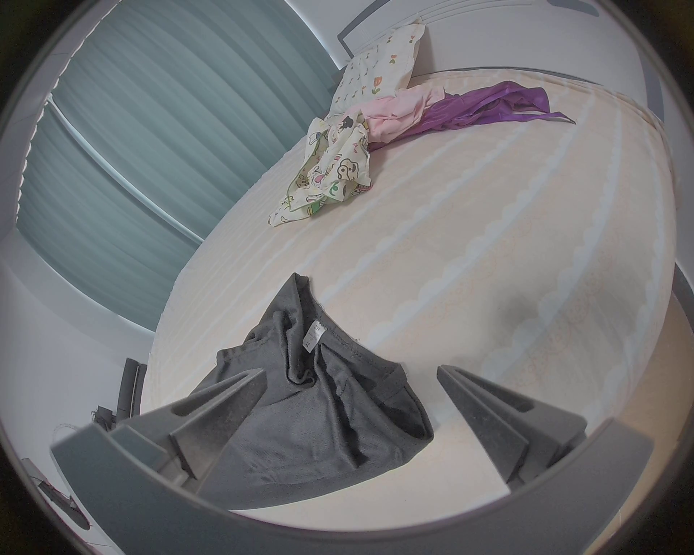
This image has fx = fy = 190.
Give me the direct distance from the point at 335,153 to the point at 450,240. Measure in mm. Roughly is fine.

223

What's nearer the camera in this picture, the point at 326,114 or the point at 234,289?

point at 234,289

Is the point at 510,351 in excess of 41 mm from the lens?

Yes

